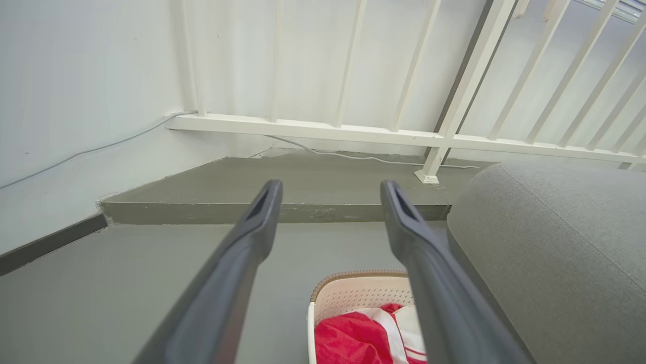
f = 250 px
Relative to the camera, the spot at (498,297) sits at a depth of 508 mm.
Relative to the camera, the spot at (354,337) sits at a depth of 452 mm.
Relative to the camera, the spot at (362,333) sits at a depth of 453 mm.
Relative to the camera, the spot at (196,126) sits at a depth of 672 mm.
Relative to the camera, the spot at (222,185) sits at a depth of 739 mm.
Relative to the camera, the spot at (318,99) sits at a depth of 964 mm.
